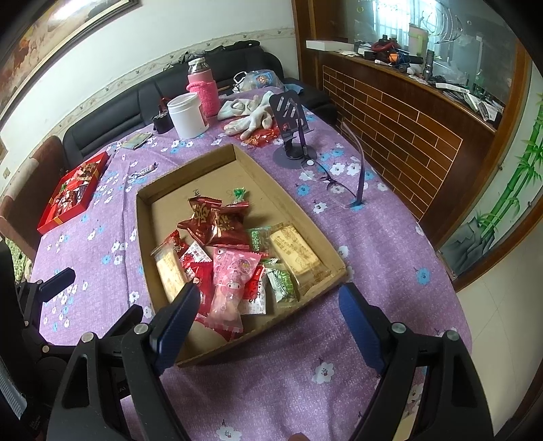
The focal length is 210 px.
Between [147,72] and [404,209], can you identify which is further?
[147,72]

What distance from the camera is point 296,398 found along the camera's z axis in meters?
0.160

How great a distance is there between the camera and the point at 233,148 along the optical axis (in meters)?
0.367

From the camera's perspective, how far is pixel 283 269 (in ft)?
0.767

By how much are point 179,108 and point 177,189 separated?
217mm

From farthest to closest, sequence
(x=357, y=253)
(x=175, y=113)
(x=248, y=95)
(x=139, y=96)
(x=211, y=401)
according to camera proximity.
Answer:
(x=139, y=96), (x=248, y=95), (x=175, y=113), (x=357, y=253), (x=211, y=401)

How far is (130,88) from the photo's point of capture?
3.470ft

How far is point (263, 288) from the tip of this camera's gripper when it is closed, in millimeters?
95

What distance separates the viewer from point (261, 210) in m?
0.306

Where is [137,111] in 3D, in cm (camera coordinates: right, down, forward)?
(-95.0, -83.8, 111.0)

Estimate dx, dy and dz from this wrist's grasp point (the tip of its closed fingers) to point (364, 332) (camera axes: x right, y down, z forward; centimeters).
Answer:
(4.1, 1.0, -5.2)

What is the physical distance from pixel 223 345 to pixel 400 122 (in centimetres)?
94.6

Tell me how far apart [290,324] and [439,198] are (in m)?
0.849

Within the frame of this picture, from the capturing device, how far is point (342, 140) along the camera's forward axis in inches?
15.06

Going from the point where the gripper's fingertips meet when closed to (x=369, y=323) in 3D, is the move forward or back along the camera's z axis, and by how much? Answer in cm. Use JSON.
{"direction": "back", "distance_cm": 5.4}

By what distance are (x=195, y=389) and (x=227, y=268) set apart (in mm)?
150

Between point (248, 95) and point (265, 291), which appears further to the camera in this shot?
point (248, 95)

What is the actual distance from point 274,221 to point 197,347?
7.64 inches

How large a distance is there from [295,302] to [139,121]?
1.588m

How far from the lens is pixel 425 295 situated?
19.3cm

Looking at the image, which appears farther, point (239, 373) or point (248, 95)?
point (248, 95)

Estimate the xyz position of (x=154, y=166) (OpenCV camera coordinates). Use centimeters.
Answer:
(-26.9, -14.5, 41.9)

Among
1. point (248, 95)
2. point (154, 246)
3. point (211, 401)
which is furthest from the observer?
point (248, 95)

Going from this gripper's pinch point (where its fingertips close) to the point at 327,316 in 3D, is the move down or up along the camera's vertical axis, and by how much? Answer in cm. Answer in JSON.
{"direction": "down", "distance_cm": 6.0}

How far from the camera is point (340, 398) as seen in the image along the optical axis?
0.152 m

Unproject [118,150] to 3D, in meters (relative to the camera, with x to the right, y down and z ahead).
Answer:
(-0.516, -0.266, 0.539)

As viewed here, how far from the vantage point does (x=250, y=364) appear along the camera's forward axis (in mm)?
185
